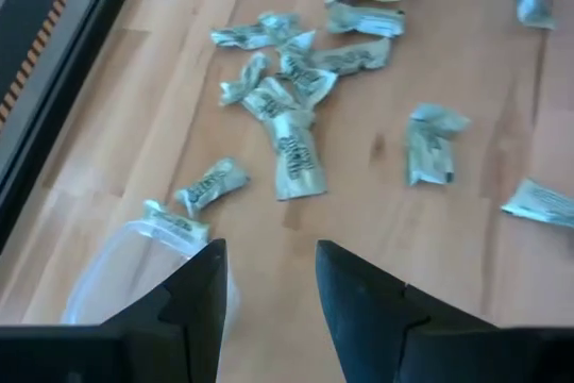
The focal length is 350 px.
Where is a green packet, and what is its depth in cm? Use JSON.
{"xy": [224, 179], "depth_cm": 24.0}
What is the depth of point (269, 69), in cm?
27.0
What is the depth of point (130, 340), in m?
0.036
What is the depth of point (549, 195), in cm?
18.1
